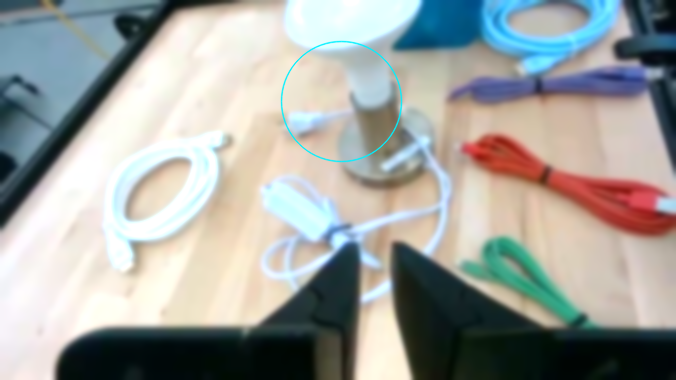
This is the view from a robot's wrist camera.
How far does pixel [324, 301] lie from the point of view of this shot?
That's 6.8 centimeters.
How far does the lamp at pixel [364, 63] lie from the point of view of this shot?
Close to 23.5 centimeters.
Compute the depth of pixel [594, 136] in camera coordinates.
Around 31.1 centimeters.
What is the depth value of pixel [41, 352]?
Roughly 32.6 centimeters.
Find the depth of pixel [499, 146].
31.4 centimeters from the camera.
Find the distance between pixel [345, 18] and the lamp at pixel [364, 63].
3.2 centimeters
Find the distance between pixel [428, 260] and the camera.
Somewhere near 9.1 centimeters.
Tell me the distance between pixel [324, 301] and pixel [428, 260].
That's roughly 3.5 centimeters.
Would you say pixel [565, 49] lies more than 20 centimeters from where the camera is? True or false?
True
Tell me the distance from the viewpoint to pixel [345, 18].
Close to 21.7 centimeters.
